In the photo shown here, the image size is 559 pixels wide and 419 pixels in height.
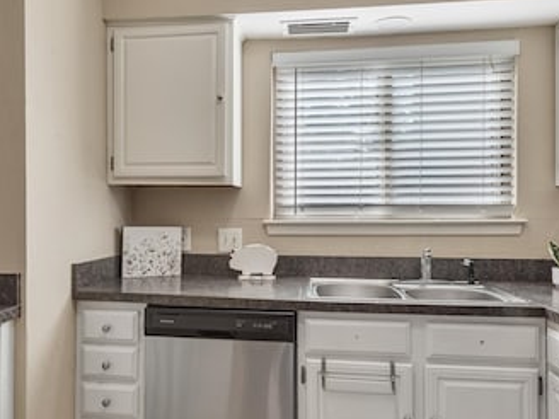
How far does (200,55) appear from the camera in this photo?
8.41ft

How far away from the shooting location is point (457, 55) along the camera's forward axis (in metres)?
2.82

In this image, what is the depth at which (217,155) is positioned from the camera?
256cm

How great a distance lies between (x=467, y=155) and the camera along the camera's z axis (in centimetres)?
285

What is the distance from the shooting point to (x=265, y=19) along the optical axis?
258cm

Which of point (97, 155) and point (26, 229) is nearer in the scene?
point (26, 229)

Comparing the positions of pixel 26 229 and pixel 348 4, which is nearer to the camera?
pixel 26 229

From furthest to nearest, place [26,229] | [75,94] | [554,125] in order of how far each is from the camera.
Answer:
1. [554,125]
2. [75,94]
3. [26,229]

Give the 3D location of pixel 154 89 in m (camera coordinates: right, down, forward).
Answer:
(-0.58, -0.56, 2.59)

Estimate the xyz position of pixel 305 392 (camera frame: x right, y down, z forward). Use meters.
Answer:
(0.10, 0.71, 2.19)

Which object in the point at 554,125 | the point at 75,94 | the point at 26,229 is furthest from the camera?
the point at 554,125

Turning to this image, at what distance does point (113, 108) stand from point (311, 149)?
1.00 metres

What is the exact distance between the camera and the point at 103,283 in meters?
2.45

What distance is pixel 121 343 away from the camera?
2266mm

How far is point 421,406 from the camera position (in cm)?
214

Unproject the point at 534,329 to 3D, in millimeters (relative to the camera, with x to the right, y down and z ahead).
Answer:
(913, 434, 2101)

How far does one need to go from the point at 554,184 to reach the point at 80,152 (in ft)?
7.19

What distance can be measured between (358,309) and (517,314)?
56 cm

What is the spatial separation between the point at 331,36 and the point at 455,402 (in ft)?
5.85

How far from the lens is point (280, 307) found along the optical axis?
2.18m

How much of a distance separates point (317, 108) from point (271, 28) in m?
0.47

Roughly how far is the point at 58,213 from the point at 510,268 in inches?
80.9

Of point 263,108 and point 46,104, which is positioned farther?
point 263,108
